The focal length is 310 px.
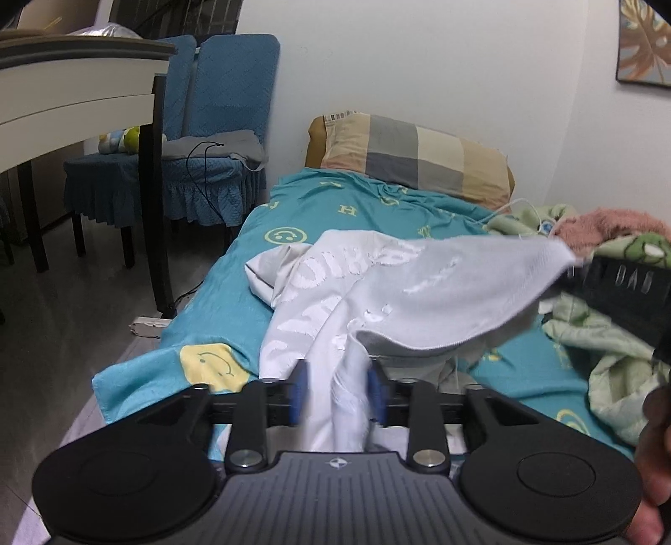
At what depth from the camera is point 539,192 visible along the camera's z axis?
1210 millimetres

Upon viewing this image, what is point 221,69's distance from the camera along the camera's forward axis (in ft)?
3.293

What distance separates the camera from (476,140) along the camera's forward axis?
113.2 centimetres

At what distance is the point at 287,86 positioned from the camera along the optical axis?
1.099m

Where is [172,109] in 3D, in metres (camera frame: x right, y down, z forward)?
(-0.708, -0.782, 1.023)

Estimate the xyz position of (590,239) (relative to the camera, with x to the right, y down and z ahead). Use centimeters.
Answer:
(55.4, -11.8, 51.5)

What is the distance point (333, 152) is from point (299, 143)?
331 mm

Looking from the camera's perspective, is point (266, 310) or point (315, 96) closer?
point (266, 310)

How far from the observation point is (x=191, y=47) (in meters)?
0.906

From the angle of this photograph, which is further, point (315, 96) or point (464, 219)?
point (315, 96)

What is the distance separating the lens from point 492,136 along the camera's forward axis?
1.114m

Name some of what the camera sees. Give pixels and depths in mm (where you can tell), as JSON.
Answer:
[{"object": "checked pillow", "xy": [420, 155], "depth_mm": 954}, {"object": "light grey garment", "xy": [378, 285]}, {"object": "white desk", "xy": [63, 105]}, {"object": "teal bed sheet", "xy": [235, 268], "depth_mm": 444}]

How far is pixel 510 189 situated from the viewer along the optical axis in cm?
107.8

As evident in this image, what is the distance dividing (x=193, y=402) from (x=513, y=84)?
1.517m

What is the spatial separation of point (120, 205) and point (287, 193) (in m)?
0.658

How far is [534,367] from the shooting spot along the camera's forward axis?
0.356 meters

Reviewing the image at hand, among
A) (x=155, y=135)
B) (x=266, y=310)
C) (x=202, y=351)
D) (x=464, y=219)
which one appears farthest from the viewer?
(x=464, y=219)

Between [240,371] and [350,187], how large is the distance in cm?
70.1
